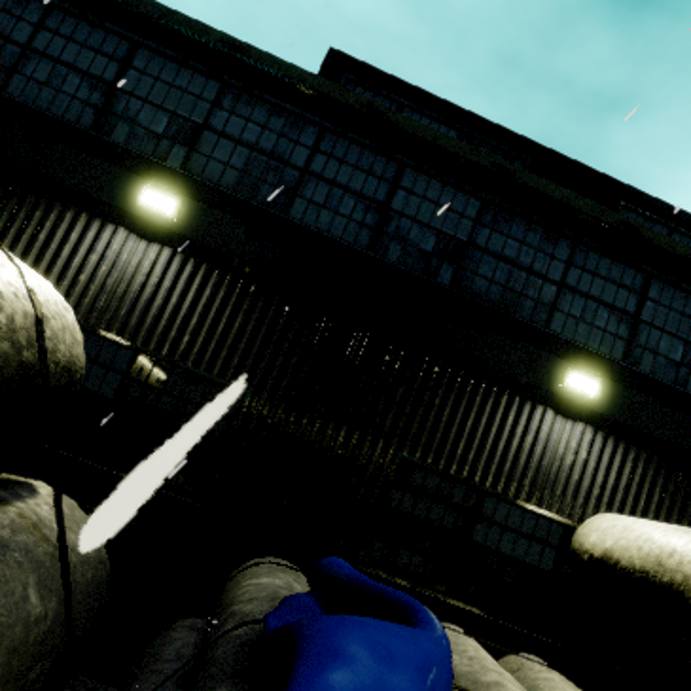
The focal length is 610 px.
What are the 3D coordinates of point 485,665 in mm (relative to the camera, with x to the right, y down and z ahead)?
(1361, 3089, 5703)

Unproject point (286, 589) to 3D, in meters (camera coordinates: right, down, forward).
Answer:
(-0.53, 2.26, 5.54)

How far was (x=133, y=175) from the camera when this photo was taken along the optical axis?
25.8ft

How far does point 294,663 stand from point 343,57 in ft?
37.7

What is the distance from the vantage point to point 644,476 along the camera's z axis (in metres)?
7.96

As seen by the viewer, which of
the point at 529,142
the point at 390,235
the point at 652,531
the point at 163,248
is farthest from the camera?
the point at 529,142

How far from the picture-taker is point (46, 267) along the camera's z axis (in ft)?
24.7

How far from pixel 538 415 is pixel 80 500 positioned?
19.0 feet

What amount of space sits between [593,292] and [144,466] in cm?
874

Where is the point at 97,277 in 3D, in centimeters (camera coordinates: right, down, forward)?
(-303, -83, 759)

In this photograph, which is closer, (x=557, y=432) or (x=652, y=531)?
(x=652, y=531)

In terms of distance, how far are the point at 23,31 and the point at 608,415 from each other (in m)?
9.24

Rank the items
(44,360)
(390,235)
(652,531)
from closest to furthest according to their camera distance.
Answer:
(44,360), (652,531), (390,235)

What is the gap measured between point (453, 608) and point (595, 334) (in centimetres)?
417

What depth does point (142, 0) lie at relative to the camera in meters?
8.12

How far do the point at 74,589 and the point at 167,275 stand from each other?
414 centimetres

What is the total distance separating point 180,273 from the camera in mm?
7721

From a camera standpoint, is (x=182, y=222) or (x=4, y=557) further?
(x=182, y=222)

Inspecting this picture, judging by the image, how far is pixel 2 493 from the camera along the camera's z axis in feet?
15.3

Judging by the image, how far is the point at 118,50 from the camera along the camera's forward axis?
8.27 metres

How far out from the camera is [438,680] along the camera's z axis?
9.74 ft

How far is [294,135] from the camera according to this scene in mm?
8363
